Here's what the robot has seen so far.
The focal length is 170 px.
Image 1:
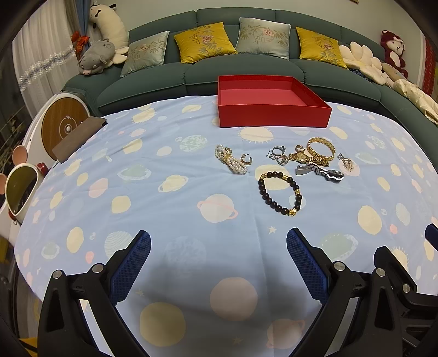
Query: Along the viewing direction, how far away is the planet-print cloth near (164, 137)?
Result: 0.326 meters.
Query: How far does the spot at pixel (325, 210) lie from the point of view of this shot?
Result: 0.189 meters.
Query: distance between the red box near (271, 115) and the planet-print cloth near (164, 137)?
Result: 0.217 meters.
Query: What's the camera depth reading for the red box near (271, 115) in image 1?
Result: 0.298 meters.
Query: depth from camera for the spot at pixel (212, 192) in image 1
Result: 0.226 meters.
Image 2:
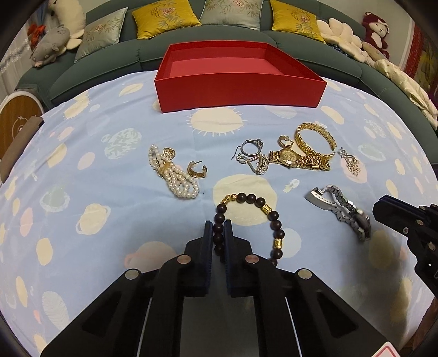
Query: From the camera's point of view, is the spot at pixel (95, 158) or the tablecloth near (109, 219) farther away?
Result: The spot at pixel (95, 158).
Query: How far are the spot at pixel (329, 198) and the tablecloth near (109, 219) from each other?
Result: 0.206 meters.
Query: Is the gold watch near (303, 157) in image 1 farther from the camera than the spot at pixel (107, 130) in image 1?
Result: No.
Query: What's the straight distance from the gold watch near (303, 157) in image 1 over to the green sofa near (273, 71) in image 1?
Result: 0.814 meters.
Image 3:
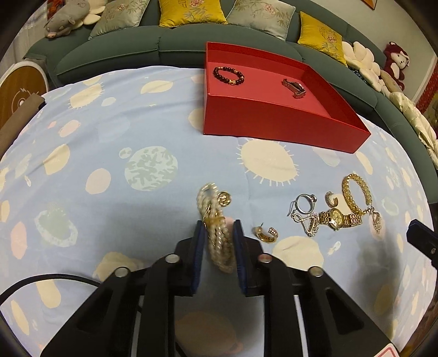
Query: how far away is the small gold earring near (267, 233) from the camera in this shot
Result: 0.130 meters.
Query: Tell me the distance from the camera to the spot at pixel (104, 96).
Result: 0.197 meters.
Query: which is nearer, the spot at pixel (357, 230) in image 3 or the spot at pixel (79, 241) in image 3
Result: The spot at pixel (79, 241) in image 3.
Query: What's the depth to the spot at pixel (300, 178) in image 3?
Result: 0.164 meters.
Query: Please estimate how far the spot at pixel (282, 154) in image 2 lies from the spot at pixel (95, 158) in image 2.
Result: 0.214 meters.
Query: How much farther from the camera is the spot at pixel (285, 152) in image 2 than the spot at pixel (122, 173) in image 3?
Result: 0.024 meters.
